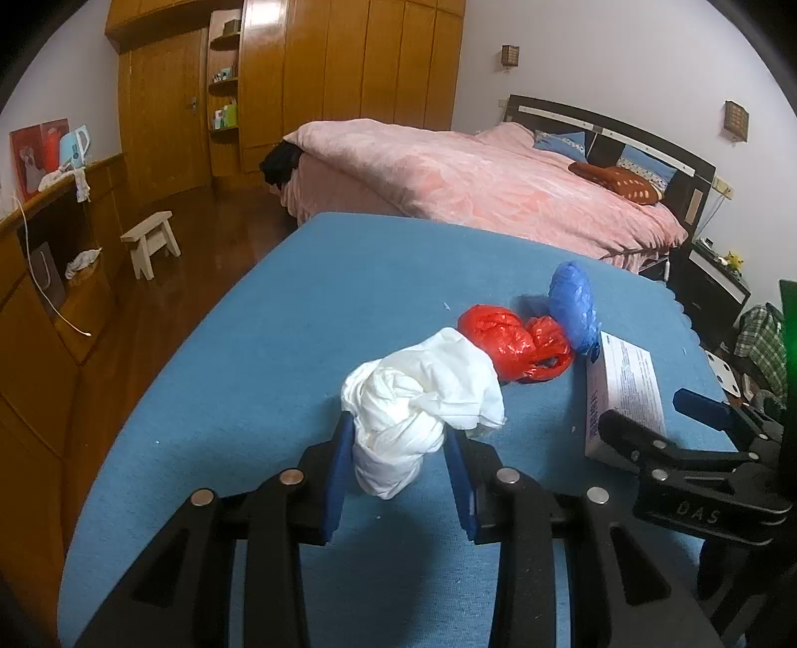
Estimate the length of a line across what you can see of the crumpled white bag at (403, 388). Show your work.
True span ≈ 4.2 cm
Opposite edges: (383, 357), (441, 447)
Apparent span = √((441 - 383)² + (447 - 357)²) = 107 px
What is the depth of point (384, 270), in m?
0.300
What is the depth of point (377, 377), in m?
0.114
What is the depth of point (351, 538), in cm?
12.2
